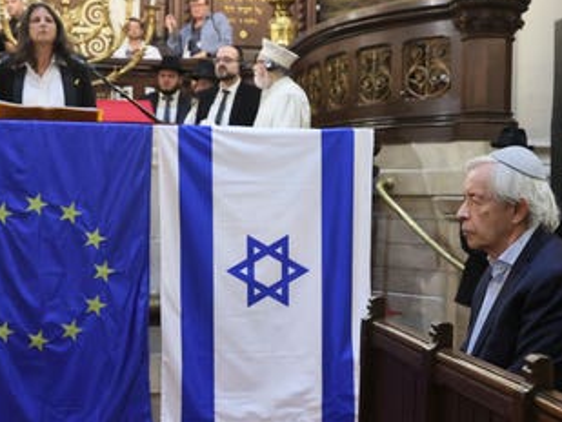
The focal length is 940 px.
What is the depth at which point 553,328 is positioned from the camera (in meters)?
2.20

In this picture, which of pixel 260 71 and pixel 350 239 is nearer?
pixel 350 239

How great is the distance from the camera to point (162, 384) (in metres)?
3.93

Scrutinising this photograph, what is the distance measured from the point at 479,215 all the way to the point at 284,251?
1.66m

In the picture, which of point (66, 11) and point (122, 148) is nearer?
point (122, 148)

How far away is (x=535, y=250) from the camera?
2374mm

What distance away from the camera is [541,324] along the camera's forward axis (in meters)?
2.22

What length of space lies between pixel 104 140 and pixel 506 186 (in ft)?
6.58

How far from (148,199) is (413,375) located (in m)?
1.98

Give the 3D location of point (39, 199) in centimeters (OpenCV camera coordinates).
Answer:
(-98, -5, 385)

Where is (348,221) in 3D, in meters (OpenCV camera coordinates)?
(0.29, 0.04, 4.10)

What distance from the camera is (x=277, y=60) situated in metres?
5.75

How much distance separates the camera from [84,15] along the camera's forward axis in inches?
346

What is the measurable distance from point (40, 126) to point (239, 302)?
3.58 feet

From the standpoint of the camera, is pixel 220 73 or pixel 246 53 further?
pixel 246 53

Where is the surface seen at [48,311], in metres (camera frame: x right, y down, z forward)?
(-0.95, 0.41, 3.85)

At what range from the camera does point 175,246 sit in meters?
3.94

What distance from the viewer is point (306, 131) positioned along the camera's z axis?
409 centimetres

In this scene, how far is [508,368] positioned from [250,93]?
4.39 meters

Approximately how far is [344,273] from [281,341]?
1.32 feet

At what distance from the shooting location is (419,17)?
18.6 feet

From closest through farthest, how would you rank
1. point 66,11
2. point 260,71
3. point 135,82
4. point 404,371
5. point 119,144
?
point 404,371
point 119,144
point 260,71
point 66,11
point 135,82

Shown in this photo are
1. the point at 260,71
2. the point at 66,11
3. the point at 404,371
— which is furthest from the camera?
the point at 66,11
